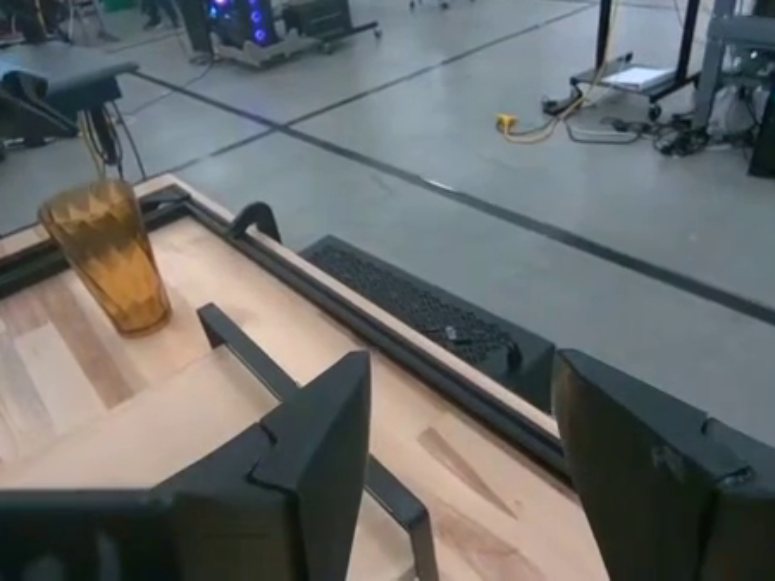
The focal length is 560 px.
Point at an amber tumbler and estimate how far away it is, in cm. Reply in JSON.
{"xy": [90, 218], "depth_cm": 54.0}
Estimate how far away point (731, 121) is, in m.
2.77
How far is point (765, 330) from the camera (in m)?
1.71
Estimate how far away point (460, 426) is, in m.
0.48
